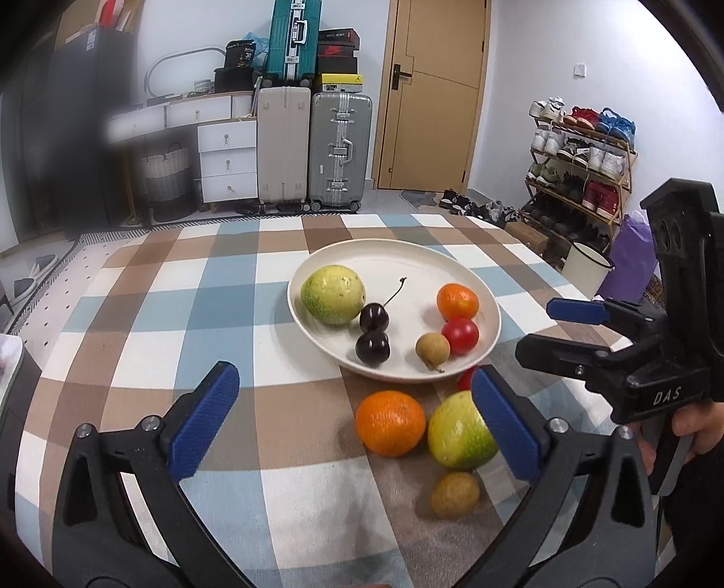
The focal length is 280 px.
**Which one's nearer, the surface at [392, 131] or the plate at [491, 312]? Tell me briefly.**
The plate at [491, 312] is nearer the lens.

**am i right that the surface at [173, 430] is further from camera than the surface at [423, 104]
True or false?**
false

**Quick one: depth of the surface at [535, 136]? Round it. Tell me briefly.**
1.5 m or so.

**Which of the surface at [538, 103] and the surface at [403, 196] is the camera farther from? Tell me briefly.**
the surface at [403, 196]

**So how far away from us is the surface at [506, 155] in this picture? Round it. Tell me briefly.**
About 2.3 m from the camera.

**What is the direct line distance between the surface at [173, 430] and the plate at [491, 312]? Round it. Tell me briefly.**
About 0.3 m.

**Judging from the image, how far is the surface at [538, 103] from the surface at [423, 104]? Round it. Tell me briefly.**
About 1.3 m apart.

